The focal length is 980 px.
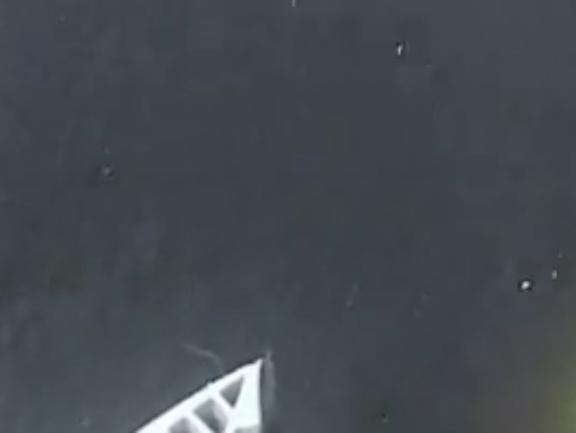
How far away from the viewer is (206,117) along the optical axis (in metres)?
0.280

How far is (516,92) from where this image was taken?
290 mm

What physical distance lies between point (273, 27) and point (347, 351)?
0.114 meters

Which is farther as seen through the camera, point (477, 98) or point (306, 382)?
point (477, 98)

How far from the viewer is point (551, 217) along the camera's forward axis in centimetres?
26.2

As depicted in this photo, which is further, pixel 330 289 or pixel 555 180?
pixel 555 180

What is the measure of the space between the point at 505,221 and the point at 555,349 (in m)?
0.040

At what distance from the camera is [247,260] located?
0.823 feet

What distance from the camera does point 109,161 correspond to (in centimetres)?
26.9

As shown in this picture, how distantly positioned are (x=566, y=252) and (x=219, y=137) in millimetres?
99

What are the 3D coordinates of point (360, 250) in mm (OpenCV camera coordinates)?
(19, 9, 254)

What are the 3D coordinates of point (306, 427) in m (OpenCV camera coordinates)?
(0.004, 0.048, 0.224)

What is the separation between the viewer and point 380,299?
24.5 cm

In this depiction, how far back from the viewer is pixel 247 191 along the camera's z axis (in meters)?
0.264

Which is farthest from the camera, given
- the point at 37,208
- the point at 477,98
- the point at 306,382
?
the point at 477,98

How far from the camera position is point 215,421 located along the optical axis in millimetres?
112

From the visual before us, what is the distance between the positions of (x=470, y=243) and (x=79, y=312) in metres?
0.100

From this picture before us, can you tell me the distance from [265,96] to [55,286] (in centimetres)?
8.3

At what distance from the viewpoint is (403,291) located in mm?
247

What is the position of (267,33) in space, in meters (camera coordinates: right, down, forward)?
(-0.006, -0.055, 0.301)

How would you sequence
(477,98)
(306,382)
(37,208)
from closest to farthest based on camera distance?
(306,382), (37,208), (477,98)

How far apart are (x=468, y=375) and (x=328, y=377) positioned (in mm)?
34

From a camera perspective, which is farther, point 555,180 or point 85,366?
point 555,180
